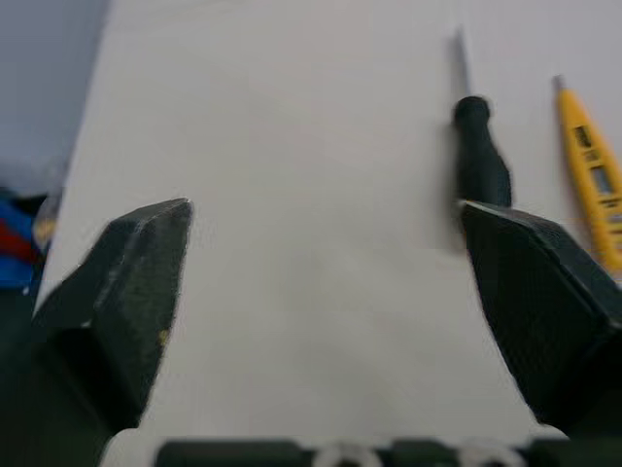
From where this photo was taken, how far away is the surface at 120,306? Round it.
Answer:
About 6 centimeters.
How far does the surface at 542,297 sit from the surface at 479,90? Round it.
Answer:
About 22 centimeters apart.
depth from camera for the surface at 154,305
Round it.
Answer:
It's roughly 7 centimeters from the lens.
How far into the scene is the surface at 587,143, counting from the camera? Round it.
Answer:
About 21 centimeters.
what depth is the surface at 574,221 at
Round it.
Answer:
I'd estimate 19 centimeters.
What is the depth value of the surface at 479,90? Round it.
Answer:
Around 25 centimeters.
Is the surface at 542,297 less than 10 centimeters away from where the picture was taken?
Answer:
Yes.
